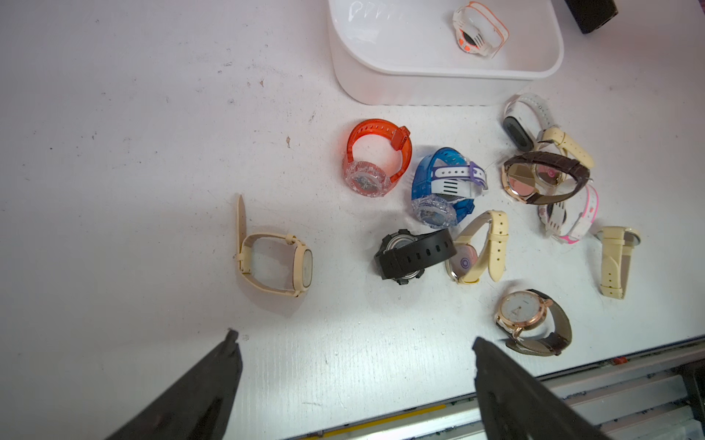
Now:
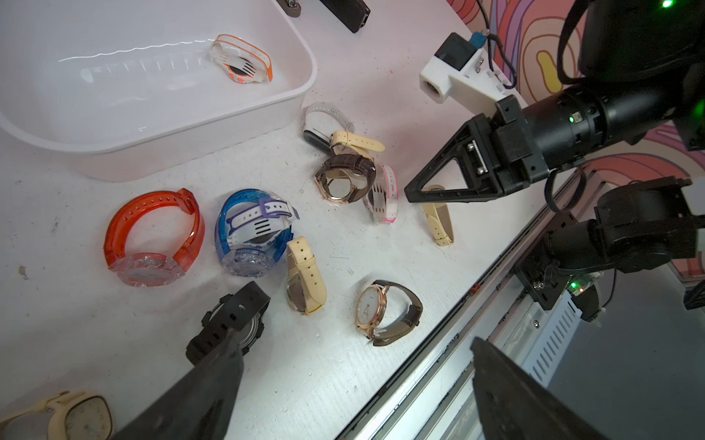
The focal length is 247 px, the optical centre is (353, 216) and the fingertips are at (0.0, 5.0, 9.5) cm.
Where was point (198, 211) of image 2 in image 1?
[409, 150]
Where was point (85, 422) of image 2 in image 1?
[305, 265]
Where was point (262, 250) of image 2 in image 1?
[450, 207]
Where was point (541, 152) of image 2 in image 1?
out of view
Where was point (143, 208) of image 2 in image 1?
[369, 130]
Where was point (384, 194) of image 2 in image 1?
[565, 212]
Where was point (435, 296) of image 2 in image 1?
[578, 340]
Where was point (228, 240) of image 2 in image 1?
[430, 185]
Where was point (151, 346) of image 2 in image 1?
[343, 238]
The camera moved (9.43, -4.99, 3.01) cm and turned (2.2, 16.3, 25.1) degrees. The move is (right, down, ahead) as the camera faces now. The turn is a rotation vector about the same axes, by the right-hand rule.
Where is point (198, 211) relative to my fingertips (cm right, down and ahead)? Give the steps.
Match in image 1: (409, 150)
Lens distortion: small
Without the rotation = (409, 150) rotated by (-2.2, -16.3, -25.1) degrees = (309, 158)
Shift in x = 309 - 198 = 111 px
Pixels from centre = 309 - 353 = -44 px
Depth = (focal length · move right - pixels from centre · move ahead) / shift = (247 · 9.43 - (-44) · 3.01) / 111 = (2329.21 - (-132.44)) / 111 = 2461.65 / 111 = 22.2 cm
Right of the camera = (x - centre x) · depth / focal length = (198 - 353) · 22.2 / 247 = -13.9 cm
Down from the camera = (y - centre y) · depth / focal length = (211 - 216) · 22.2 / 247 = -0.4 cm
From the fingertips = (right, down, depth) - fingertips = (-13.9, -0.4, 22.2) - (0.0, 5.0, 9.5) = (-13.9, -5.4, 12.7) cm
Would closing now pinch that exact spot? no
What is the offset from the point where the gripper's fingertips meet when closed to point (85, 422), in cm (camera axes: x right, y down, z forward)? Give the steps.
Match in image 1: (305, 265)
Lens distortion: small
Without the rotation = (305, 265) rotated by (-2.2, -16.3, -25.1) degrees = (259, 313)
Shift in x = 259 - 85 = 174 px
Pixels from centre = 259 - 353 = -94 px
Depth = (focal length · move right - pixels from centre · move ahead) / shift = (247 · 9.43 - (-94) · 3.01) / 174 = (2329.21 - (-282.94)) / 174 = 2612.15 / 174 = 15.0 cm
Right of the camera ≈ -16.4 cm
Down from the camera ≈ 11.8 cm
From the fingertips = (right, down, depth) - fingertips = (-16.4, 11.8, 15.0) - (0.0, 5.0, 9.5) = (-16.4, 6.8, 5.5) cm
Would closing now pinch that exact spot? no
